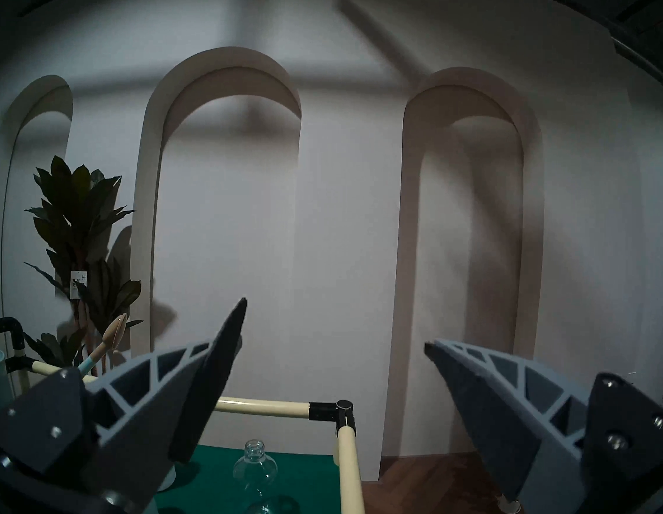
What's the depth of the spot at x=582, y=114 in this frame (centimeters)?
The depth is 140.0 cm.

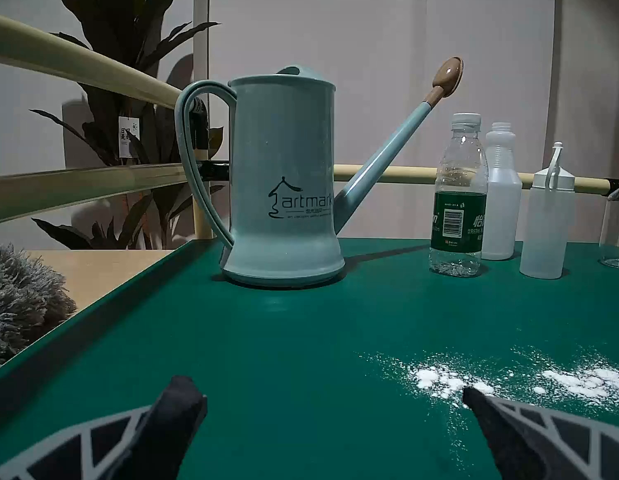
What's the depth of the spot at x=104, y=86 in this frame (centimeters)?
The depth is 36.5 cm.

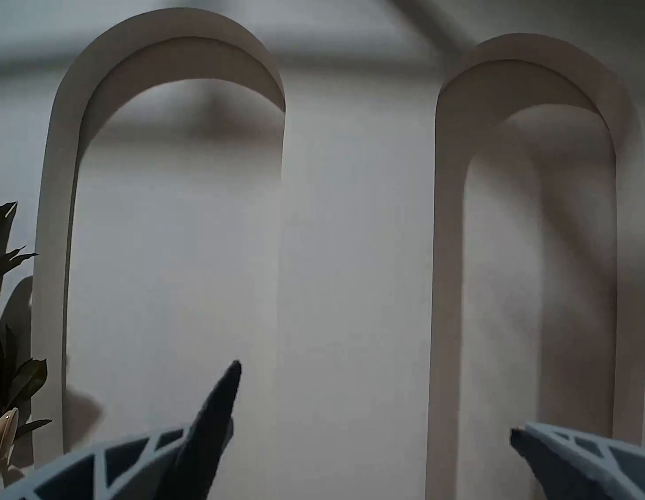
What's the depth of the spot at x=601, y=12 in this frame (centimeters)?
The depth is 151.7 cm.

